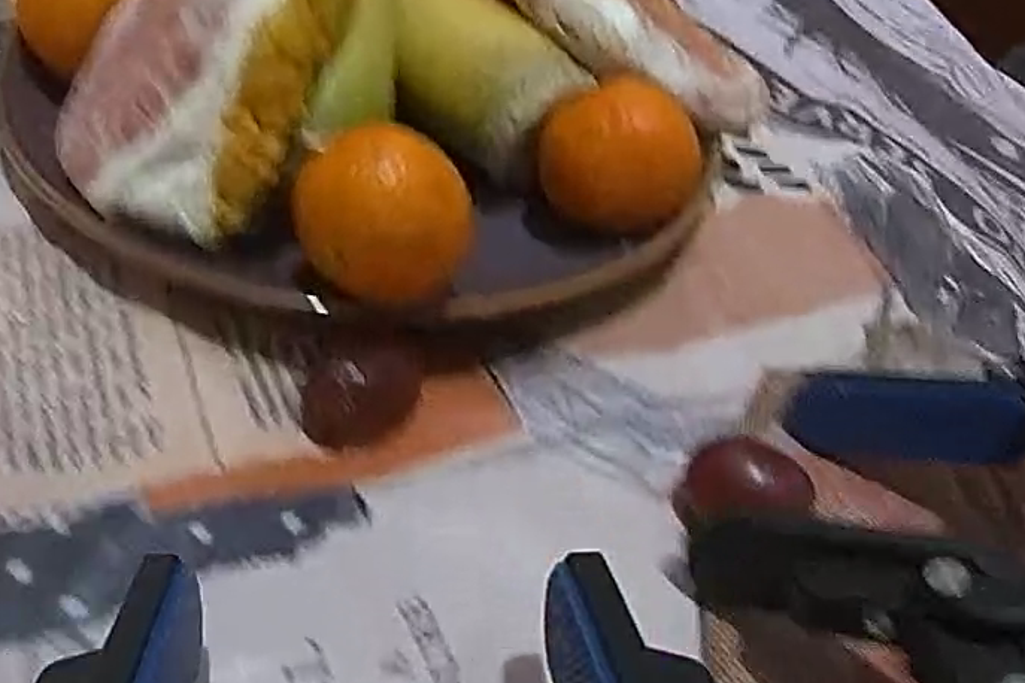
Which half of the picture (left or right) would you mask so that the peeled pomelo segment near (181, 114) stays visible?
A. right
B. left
A.

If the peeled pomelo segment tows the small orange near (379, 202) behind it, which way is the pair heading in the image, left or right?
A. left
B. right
A.

